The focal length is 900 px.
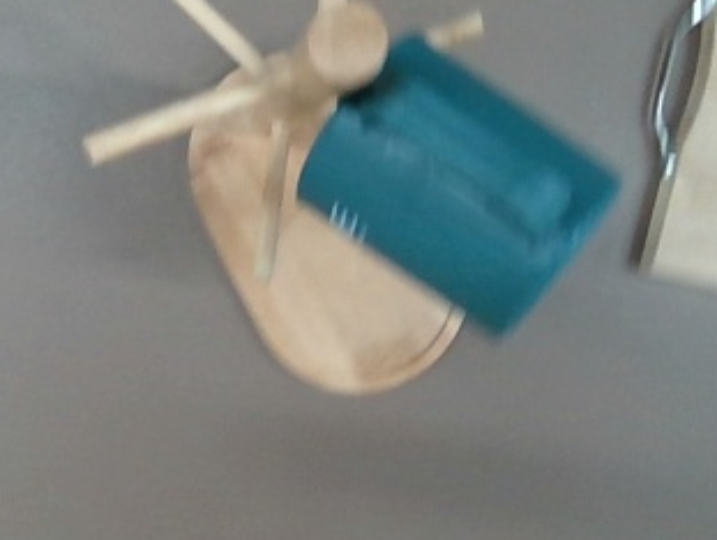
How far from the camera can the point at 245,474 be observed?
1.870 ft

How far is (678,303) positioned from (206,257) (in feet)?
1.008

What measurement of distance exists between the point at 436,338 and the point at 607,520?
17.6 centimetres

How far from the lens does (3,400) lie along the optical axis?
537 millimetres

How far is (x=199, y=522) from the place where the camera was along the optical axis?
567 mm

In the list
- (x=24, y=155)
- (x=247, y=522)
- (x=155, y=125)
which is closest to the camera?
(x=155, y=125)

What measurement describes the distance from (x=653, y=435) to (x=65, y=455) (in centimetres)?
38.5

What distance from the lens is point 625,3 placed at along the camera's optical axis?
0.589m

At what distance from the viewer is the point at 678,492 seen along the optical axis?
0.626 m

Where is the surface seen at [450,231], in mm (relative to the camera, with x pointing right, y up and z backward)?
(31, 13, -321)

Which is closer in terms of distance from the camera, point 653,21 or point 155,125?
point 155,125

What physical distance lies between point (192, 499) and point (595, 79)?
36.8 cm

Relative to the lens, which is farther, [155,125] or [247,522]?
[247,522]

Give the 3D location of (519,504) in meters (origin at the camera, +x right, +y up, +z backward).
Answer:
(0.105, -0.155, -0.606)

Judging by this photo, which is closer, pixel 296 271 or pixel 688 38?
pixel 296 271

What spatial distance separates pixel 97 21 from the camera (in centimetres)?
53.0

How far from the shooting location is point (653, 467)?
0.621m

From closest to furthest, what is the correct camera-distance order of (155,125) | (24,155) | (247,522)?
(155,125) → (24,155) → (247,522)

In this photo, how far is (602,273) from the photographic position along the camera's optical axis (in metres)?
0.602

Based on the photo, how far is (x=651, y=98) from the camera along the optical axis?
597 millimetres

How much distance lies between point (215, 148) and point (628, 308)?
285mm

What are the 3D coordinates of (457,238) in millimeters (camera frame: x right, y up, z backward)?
(33, 11, -321)

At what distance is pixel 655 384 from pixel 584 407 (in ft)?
0.162
